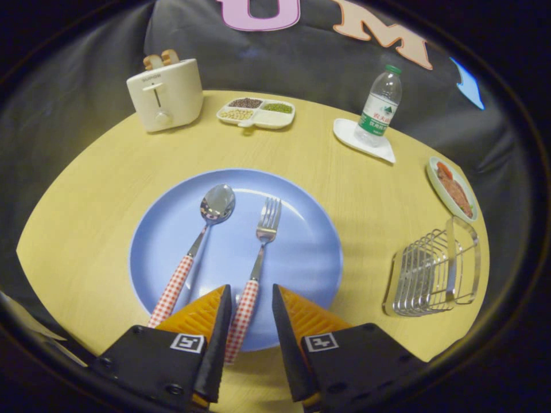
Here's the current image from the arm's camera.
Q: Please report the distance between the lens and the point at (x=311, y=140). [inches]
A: Approx. 13.0 inches
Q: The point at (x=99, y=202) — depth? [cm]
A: Approx. 20.9 centimeters
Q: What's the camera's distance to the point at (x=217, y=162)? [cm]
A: Approx. 27.6 centimeters
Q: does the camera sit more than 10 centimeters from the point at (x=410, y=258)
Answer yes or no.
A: Yes
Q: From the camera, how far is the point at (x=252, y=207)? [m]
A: Approx. 0.217 meters
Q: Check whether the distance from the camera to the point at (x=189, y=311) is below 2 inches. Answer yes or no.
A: No
